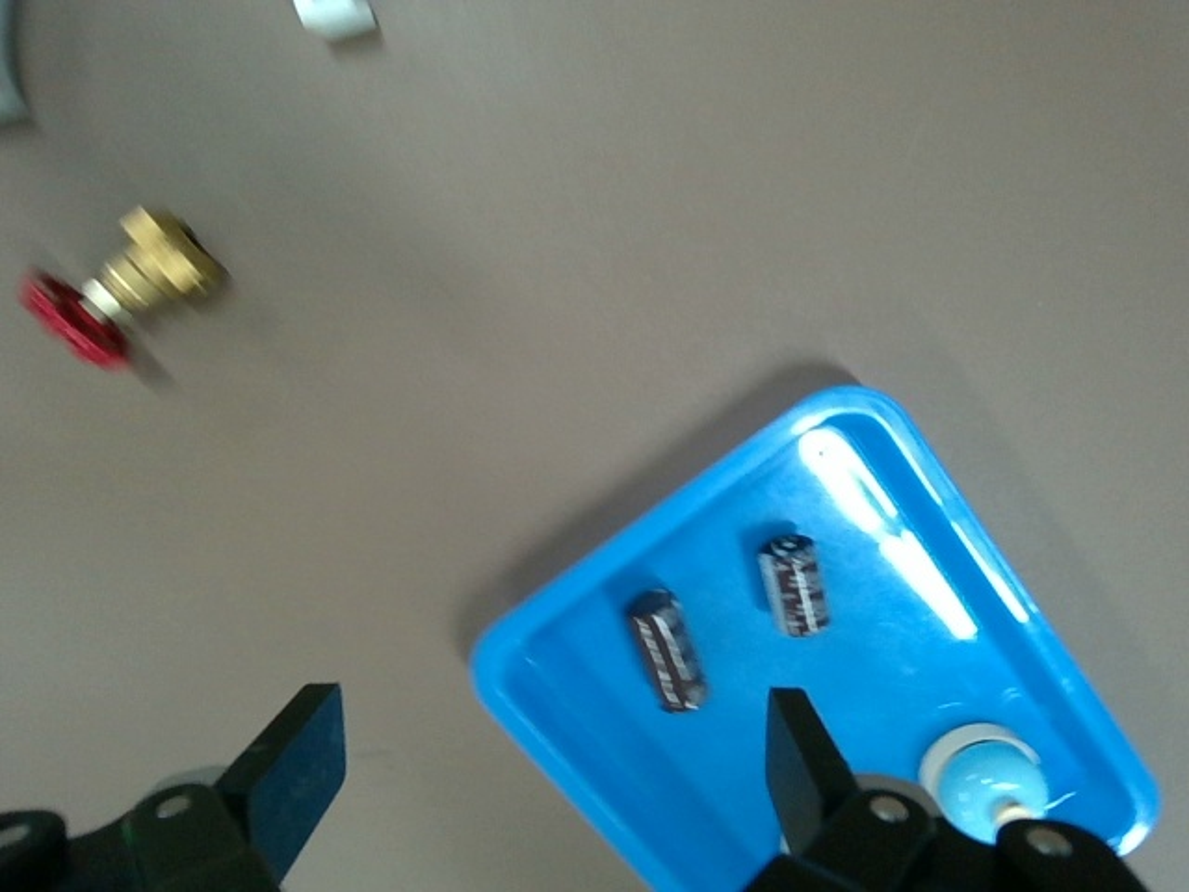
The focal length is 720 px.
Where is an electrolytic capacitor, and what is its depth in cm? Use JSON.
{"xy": [790, 575], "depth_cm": 36.5}
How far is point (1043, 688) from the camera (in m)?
0.397
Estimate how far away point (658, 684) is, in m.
0.387
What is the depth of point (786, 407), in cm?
37.8
